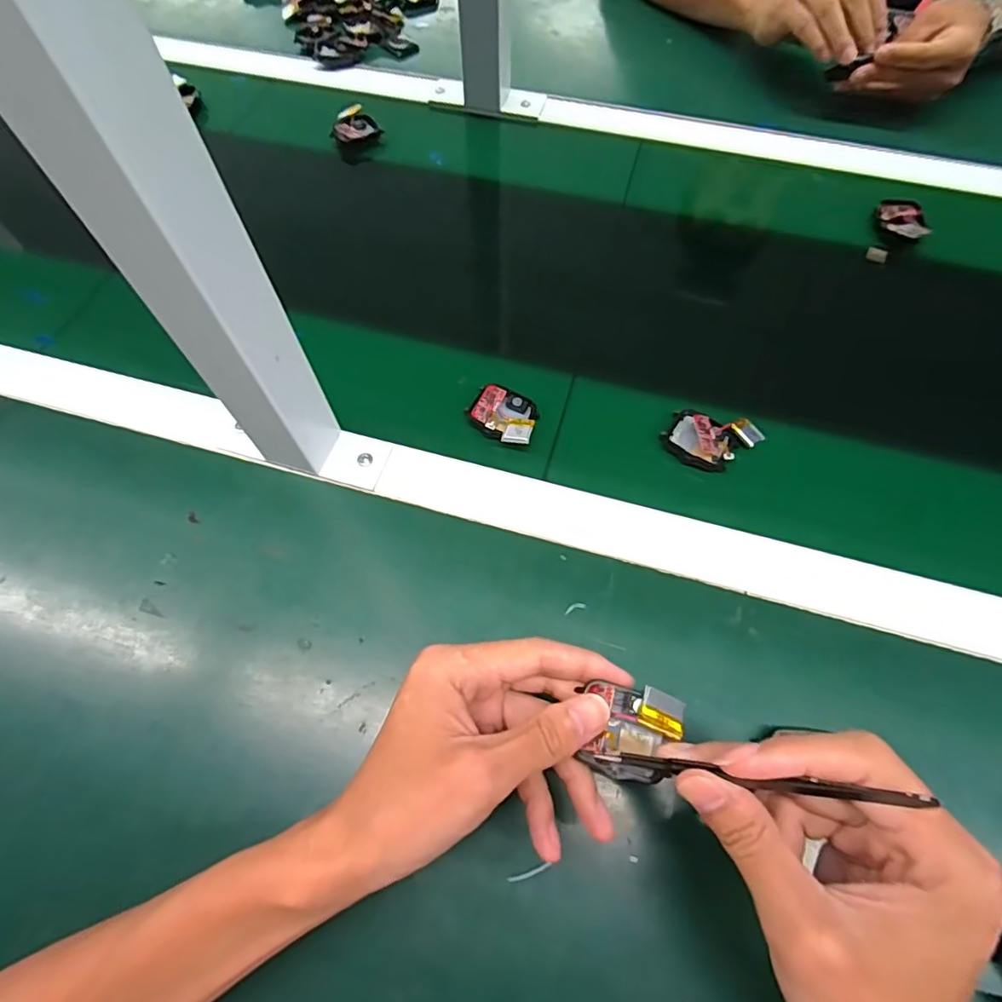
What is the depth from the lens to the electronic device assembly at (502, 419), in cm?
39.2
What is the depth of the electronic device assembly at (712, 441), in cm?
38.6
